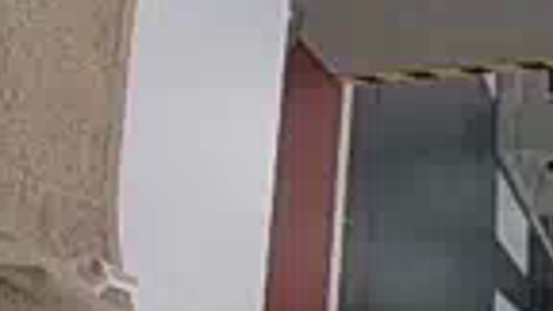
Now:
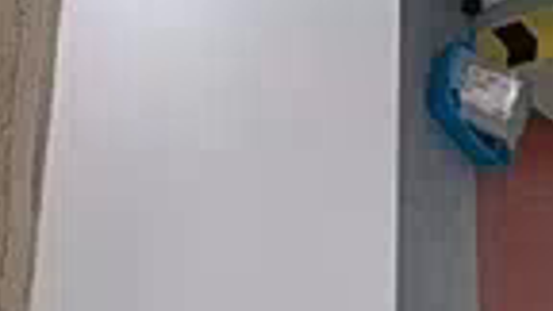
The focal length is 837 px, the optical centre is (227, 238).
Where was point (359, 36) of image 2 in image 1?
[264, 33]
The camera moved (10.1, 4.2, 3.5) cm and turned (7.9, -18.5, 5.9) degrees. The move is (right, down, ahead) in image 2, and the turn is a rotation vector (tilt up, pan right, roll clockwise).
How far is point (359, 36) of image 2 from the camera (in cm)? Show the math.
Same point in image 1: (264, 33)
Lens distortion: small
Corrected for the turn = (264, 33) rotated by (-7.9, 18.5, -5.9) degrees = (527, 126)
Disparity in x = 527 - 359 = 168 px
Pixels from centre = 527 - 227 = 300 px
Depth = (focal length · move right - pixels from centre · move ahead) / disparity = (837 · 10.1 - 300 · 3.5) / 168 = (8453.7 - 1050) / 168 = 7403.7 / 168 = 44.1 cm
